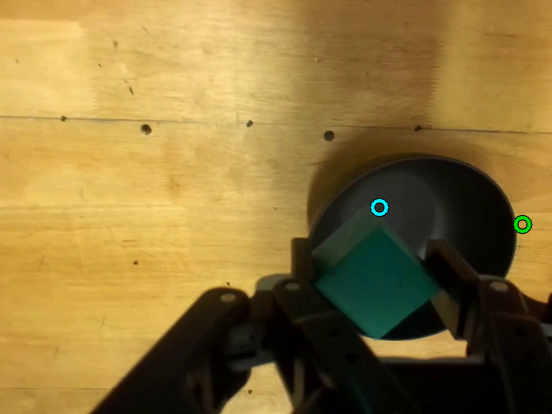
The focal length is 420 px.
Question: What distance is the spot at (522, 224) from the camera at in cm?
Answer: ~39.3 cm

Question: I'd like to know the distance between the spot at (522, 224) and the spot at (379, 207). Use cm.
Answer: ~14.0 cm

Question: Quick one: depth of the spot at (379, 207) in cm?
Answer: ~38.3 cm

